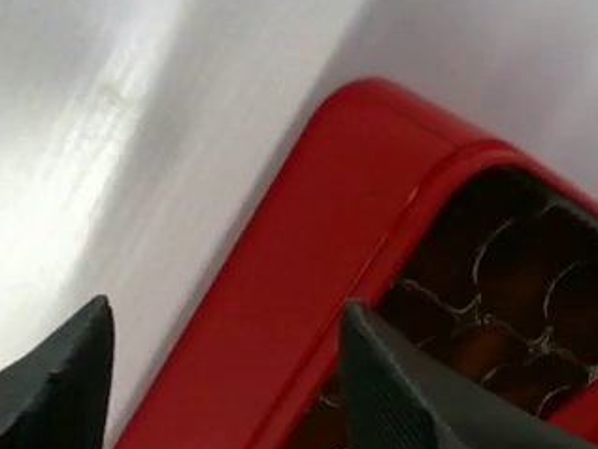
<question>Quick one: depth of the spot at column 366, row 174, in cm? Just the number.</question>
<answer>19.5</answer>
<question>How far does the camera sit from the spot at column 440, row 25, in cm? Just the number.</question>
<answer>23.3</answer>
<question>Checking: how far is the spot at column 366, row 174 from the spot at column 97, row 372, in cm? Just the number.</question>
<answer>9.5</answer>
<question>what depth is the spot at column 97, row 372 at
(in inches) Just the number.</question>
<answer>5.0</answer>
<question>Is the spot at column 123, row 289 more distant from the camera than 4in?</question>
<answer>yes</answer>
